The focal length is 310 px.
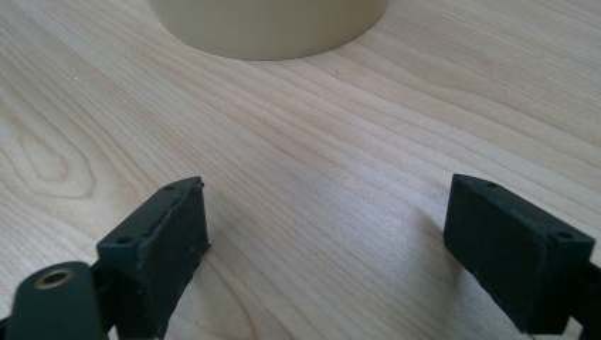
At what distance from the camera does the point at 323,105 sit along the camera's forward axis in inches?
5.07

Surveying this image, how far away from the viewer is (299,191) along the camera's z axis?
0.11m

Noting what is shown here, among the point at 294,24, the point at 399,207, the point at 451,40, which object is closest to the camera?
the point at 399,207

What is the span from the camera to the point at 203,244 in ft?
0.32

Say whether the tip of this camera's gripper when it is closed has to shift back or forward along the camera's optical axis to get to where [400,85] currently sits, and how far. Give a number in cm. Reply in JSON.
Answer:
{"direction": "forward", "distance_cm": 2.2}

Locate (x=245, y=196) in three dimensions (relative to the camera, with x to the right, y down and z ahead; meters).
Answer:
(-0.019, 0.009, 0.109)

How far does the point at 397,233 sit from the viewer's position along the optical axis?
0.10m

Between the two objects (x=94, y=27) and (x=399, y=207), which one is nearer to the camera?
(x=399, y=207)

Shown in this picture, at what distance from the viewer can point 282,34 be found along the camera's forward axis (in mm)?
130

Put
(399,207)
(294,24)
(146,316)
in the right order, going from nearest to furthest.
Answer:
(146,316) < (399,207) < (294,24)

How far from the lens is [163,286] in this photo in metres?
0.06

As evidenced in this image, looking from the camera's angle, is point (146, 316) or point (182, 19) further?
point (182, 19)

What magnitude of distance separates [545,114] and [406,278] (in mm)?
95

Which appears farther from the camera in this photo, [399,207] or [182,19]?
[182,19]

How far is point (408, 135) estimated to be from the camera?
12.2cm

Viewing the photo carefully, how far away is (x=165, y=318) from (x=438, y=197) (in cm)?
9.2

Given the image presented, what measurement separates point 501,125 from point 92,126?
0.17 meters

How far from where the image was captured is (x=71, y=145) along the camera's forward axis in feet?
0.39

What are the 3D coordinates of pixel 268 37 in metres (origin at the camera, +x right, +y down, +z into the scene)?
(-0.013, -0.057, 0.131)

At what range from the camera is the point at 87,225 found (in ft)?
0.34

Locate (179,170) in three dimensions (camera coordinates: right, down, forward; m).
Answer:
(-0.044, 0.000, 0.114)

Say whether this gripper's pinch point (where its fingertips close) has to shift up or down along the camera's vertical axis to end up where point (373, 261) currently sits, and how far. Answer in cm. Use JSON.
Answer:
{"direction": "down", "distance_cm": 2.1}

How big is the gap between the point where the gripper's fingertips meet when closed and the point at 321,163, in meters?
0.01

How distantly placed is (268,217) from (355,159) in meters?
0.04

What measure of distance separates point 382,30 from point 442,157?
0.245 ft

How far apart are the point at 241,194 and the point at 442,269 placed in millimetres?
71

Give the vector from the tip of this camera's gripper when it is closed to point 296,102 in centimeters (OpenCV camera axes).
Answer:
(-1.0, -3.7, 1.7)
